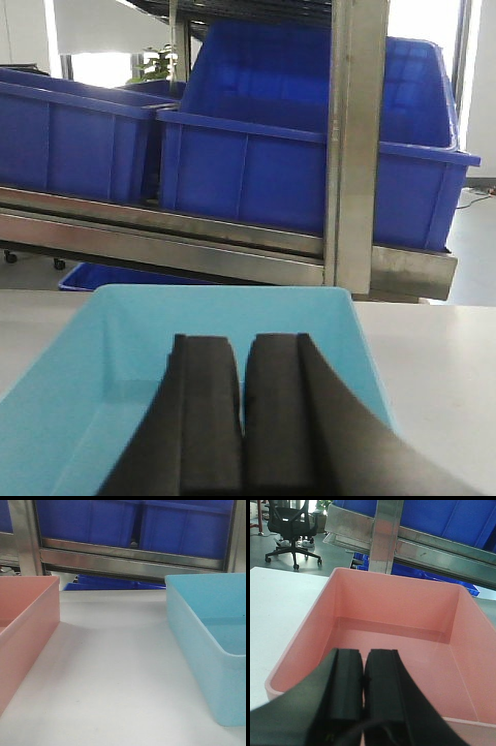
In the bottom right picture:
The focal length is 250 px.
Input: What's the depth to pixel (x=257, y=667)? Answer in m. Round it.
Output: Estimated at 0.37m.
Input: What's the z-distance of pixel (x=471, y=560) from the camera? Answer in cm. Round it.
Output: Estimated at 72cm.
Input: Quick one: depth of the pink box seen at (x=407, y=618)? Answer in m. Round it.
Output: 0.50m or so.
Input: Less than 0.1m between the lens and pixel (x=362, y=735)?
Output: Yes.
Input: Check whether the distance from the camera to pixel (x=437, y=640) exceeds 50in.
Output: No.
